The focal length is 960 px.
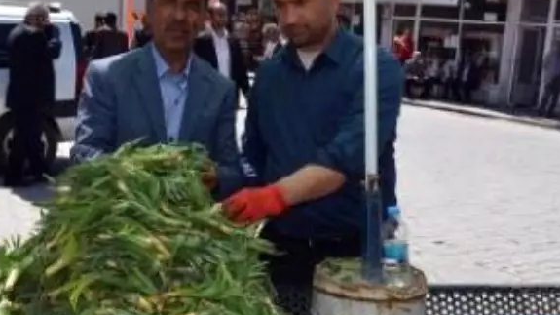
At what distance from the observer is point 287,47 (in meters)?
3.33

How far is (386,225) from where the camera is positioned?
305 cm

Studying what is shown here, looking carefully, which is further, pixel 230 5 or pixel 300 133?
pixel 230 5

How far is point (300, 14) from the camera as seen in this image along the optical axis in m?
3.14

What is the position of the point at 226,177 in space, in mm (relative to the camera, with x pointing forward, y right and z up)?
(3045, -170, -61)

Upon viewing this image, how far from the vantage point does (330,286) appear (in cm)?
258

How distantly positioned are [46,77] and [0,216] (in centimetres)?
183

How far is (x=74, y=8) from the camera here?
67.4ft

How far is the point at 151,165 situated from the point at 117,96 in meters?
0.80

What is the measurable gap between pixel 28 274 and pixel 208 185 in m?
0.56

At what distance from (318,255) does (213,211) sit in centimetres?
105

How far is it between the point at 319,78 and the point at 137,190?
1.17 metres

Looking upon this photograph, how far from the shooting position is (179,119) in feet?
10.7

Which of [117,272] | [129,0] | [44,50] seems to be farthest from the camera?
[129,0]

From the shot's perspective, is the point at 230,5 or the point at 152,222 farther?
the point at 230,5

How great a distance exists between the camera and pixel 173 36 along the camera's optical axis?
10.4 ft

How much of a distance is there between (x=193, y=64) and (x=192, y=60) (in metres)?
0.01

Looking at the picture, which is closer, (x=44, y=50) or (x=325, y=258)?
(x=325, y=258)

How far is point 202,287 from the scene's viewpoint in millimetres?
2093

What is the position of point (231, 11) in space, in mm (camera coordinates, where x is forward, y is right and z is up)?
(34959, -1777, 5329)

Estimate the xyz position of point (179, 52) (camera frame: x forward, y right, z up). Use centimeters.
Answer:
(322, -34, 35)

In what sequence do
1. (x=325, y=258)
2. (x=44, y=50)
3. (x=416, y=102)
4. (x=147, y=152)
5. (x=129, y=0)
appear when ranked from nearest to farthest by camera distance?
(x=147, y=152) < (x=325, y=258) < (x=44, y=50) < (x=129, y=0) < (x=416, y=102)

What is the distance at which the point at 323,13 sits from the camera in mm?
3190
